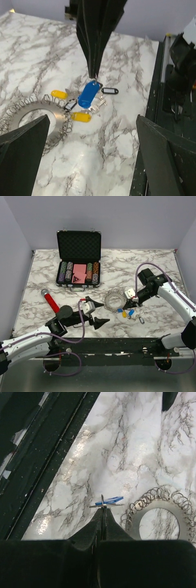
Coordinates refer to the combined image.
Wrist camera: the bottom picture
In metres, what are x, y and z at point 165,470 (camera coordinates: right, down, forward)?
(0.147, -0.042, 0.335)

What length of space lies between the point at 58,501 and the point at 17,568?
0.955 feet

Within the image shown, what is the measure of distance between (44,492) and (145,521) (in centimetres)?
20.9

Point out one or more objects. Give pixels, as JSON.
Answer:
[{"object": "blue key", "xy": [110, 501]}]

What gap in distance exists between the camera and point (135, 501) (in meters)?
0.322

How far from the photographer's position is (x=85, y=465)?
0.329m

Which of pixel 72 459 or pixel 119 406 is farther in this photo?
pixel 119 406

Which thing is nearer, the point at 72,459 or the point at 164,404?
the point at 164,404

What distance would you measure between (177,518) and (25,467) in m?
0.325

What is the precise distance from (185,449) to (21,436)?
0.348 m

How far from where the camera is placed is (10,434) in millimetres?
329

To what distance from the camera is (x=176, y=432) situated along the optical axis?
1.148 feet

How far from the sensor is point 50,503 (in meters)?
0.315

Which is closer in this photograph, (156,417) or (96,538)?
(96,538)

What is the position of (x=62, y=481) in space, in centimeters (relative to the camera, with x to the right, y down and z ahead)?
(-7.0, -1.7, 32.3)

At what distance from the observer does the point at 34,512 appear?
0.313 metres

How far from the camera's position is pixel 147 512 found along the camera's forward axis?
32.1cm

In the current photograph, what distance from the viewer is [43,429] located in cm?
33.8
